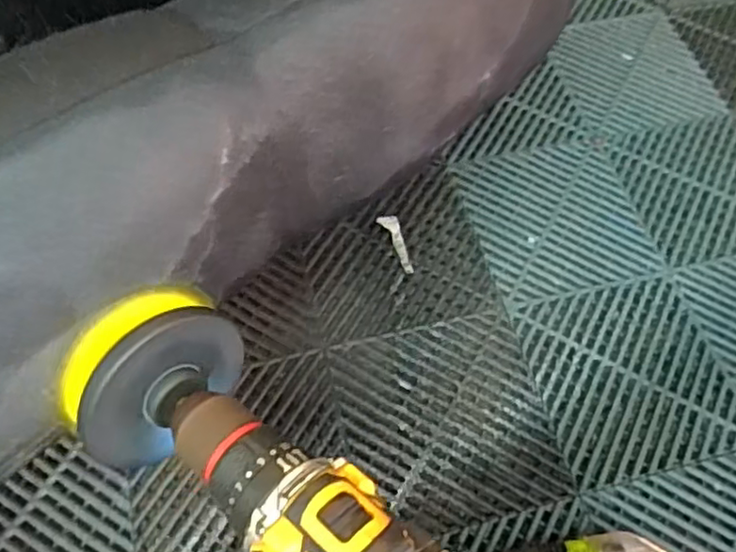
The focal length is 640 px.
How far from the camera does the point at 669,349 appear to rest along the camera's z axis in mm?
668

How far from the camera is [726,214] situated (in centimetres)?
74.7

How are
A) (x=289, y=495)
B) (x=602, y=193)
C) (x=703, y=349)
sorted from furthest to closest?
(x=602, y=193), (x=703, y=349), (x=289, y=495)

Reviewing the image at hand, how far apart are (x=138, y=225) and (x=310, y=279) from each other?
0.371 m

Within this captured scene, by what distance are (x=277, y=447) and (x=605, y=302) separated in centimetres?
49.5

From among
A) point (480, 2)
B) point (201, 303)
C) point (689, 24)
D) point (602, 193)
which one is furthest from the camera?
point (689, 24)

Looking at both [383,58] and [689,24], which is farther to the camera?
[689,24]

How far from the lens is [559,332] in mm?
670

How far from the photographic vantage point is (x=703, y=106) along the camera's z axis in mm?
835

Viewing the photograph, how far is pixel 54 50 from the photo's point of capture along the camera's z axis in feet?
1.063

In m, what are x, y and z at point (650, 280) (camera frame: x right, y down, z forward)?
(0.314, 0.005, 0.707)

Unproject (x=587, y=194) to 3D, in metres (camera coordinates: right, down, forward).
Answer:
(0.262, -0.097, 0.760)

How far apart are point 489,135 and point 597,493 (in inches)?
17.14

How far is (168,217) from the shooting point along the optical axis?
0.339m

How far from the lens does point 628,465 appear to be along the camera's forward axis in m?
0.606

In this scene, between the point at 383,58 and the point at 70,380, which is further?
the point at 383,58

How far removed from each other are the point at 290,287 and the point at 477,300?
20.2 cm

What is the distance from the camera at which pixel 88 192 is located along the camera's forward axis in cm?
30.2

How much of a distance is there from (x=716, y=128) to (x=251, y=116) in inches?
27.21

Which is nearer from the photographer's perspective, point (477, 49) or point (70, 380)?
point (70, 380)

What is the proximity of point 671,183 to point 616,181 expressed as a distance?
6.6 centimetres

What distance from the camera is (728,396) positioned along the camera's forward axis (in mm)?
643

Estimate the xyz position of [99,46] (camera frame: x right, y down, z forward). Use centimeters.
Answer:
(-13.8, -11.8, 32.8)
